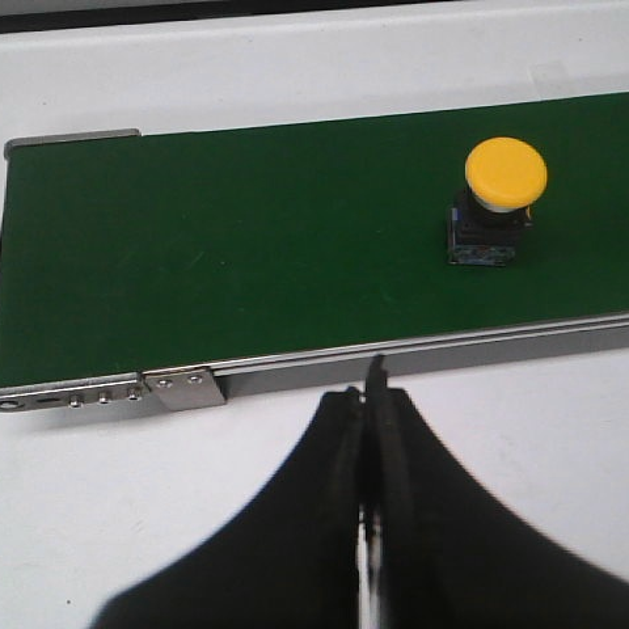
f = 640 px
For my lab report, what is the width of the yellow button, in centimetres? A rough figure will do. Just the number.
Answer:
4
